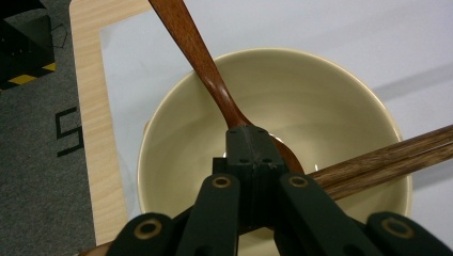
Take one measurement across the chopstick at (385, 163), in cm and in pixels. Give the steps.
Physical size ≈ 1.3 cm
Endpoints: (380, 148), (391, 179)
Apparent size = sqrt((391 - 380)^2 + (179 - 148)^2) = 33 px
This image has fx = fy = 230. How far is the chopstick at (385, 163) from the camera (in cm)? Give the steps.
Distance = focal length * physical size / apparent size = 230 * 1.3 / 33 = 9.1 cm
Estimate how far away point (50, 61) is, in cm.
107.2
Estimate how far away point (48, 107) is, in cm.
101.4
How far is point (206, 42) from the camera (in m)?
0.213
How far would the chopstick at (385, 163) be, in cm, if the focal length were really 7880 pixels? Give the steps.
Distance = focal length * physical size / apparent size = 7880 * 1.3 / 33 = 310.4 cm
